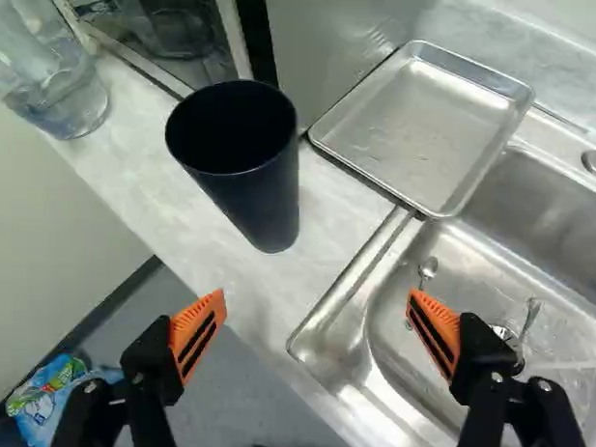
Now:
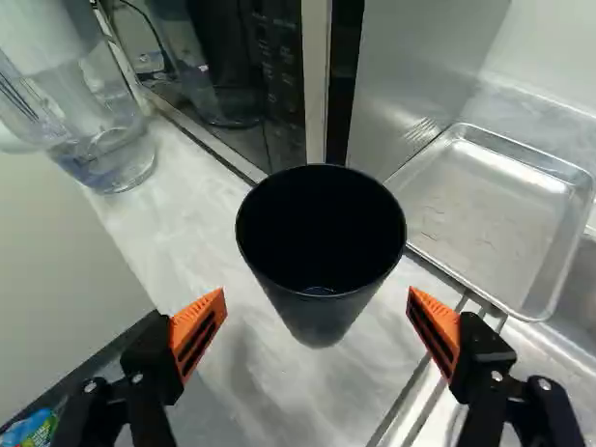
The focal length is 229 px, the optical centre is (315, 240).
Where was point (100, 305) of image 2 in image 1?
[94, 259]
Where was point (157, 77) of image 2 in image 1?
[97, 9]
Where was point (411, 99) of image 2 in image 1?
[342, 13]
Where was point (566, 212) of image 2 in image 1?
[502, 127]
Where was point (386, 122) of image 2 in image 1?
[317, 38]
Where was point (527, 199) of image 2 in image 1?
[470, 116]
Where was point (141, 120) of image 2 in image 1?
[87, 59]
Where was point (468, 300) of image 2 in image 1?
[399, 208]
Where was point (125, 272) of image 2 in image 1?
[109, 226]
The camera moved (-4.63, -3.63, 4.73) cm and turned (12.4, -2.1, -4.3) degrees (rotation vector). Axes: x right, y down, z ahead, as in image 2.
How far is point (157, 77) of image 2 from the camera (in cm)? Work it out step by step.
In image 1: (97, 9)
Lens distortion: too large to triangulate
Depth ≈ 35.6 cm
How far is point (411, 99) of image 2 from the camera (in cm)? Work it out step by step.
In image 1: (342, 13)
Lens distortion: too large to triangulate
Depth ≈ 23.9 cm
